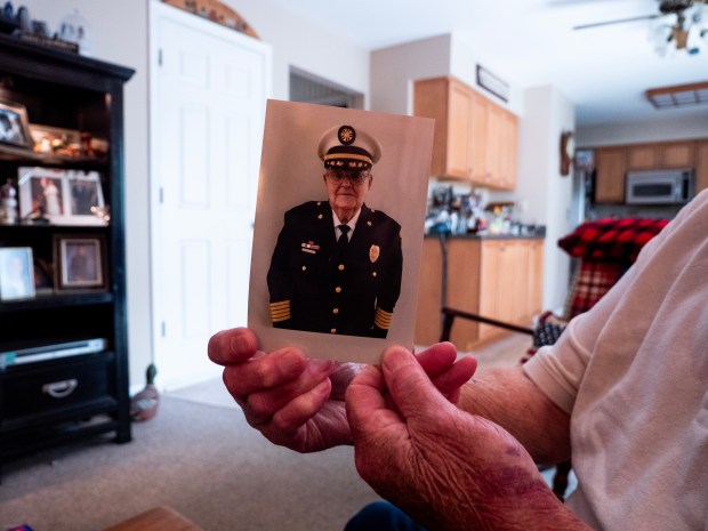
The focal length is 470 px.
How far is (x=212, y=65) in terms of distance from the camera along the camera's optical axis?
3119 mm

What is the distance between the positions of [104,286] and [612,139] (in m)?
7.53

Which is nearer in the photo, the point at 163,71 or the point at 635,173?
the point at 163,71

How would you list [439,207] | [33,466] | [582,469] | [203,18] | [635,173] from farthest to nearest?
[635,173], [439,207], [203,18], [33,466], [582,469]

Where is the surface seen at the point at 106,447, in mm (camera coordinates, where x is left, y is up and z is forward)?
(1113, -818, 2127)

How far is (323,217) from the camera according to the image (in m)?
0.55

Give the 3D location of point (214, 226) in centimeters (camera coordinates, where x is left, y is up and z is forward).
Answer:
(95, 26, 320)

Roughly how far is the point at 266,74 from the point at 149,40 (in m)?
0.93

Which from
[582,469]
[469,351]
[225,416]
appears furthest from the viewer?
[469,351]

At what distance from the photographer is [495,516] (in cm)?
45

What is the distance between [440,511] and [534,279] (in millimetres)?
5329

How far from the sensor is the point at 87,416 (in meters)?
2.02

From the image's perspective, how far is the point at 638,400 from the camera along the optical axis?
2.06ft

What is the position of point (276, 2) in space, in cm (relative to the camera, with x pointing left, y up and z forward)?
(58, 197, 355)

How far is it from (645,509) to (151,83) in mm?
3011

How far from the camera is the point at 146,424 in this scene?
7.85 feet

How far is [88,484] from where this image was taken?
5.95 feet

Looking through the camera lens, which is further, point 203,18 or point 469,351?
point 469,351

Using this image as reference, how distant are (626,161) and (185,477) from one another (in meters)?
7.45

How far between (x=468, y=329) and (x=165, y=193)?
2687 millimetres

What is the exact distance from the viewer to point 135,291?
2.78m

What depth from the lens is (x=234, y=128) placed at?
3287 millimetres

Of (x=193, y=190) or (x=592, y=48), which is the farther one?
(x=592, y=48)
